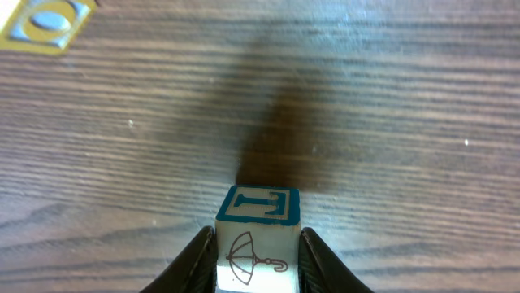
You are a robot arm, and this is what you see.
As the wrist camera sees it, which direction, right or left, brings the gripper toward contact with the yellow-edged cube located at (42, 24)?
Left.
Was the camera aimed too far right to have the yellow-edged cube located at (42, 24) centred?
Yes.
